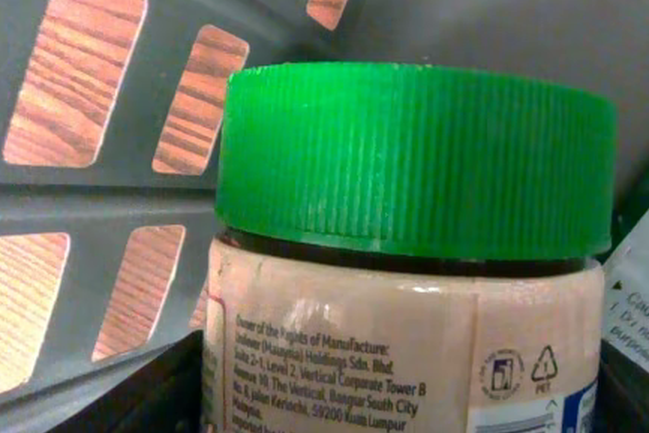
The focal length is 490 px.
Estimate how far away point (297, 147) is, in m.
0.06
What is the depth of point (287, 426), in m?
0.06
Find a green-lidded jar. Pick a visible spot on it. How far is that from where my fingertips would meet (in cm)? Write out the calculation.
Where the fingertips would meet: pixel (390, 363), depth: about 9.5 cm
Green-lidded jar: pixel (415, 177), depth: about 6.0 cm
Ahead = object depth - fingertip depth = 6.0 - 9.5 = -3.5 cm
Right of the fingertips: about 0.4 cm
Down from the fingertips: about -3.5 cm
Total distance = sqrt(ahead^2 + right^2 + down^2) = sqrt((-3.5)^2 + 0.4^2 + (-3.5)^2) = 5.0 cm
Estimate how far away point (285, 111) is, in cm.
6.5
